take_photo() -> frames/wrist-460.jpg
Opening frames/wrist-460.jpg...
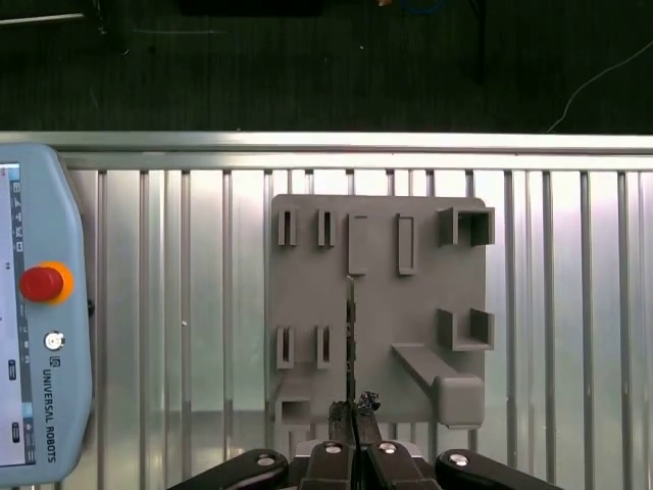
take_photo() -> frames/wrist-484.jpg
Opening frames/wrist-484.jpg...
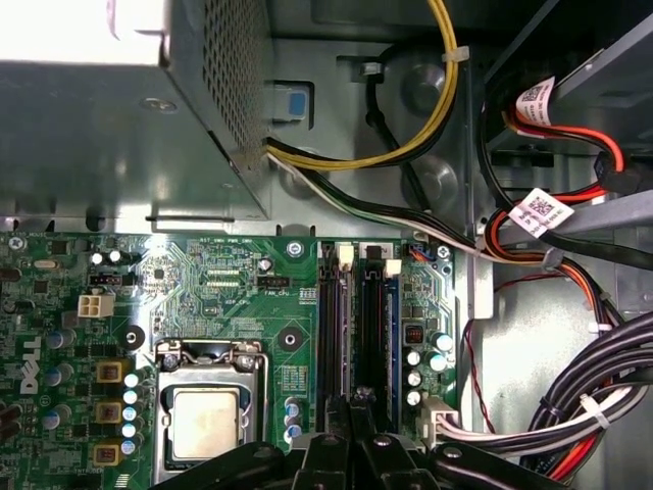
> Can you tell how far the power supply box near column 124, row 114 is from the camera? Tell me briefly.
74 mm.
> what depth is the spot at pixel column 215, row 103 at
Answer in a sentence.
It's 87 mm away.
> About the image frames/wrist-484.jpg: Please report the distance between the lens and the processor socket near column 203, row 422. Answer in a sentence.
It's 184 mm away.
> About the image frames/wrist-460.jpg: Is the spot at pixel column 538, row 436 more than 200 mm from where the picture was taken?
yes
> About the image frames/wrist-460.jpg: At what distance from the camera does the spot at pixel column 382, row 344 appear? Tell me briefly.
Approximately 385 mm.
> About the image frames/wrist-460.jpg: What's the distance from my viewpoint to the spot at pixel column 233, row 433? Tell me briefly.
About 384 mm from the camera.
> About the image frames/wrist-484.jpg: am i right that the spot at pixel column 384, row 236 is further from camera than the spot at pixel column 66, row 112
yes
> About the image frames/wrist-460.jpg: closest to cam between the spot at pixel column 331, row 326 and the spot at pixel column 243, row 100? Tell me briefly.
the spot at pixel column 331, row 326
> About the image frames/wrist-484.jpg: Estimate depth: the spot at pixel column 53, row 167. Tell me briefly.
Roughly 111 mm from the viewpoint.
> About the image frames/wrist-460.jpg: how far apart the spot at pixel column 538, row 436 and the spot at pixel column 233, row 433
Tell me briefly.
Roughly 300 mm.
